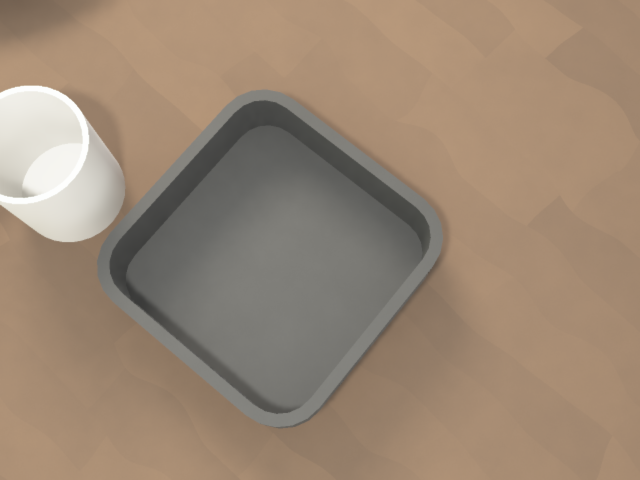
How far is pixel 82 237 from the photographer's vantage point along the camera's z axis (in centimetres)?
50.5

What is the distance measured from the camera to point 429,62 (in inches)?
21.23

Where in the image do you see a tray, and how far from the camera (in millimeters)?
(271, 257), 503 millimeters

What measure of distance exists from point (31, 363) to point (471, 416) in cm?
26.9

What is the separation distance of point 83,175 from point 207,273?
4.02 inches

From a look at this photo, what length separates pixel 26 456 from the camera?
47.7cm

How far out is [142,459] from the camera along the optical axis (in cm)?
47.7

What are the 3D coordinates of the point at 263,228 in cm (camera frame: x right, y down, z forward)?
(-3.6, -0.7, 50.8)

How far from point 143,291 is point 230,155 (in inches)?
4.06

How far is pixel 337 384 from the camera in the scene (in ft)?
1.460

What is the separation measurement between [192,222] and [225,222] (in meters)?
0.021

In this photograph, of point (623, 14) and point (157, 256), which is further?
point (623, 14)

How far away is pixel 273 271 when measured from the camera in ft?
1.645

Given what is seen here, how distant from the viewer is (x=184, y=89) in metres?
0.535

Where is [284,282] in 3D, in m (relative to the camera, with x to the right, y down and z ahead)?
(-0.022, 0.026, 0.500)

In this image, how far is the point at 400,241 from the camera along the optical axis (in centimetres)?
50.6

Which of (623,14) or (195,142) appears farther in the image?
(623,14)
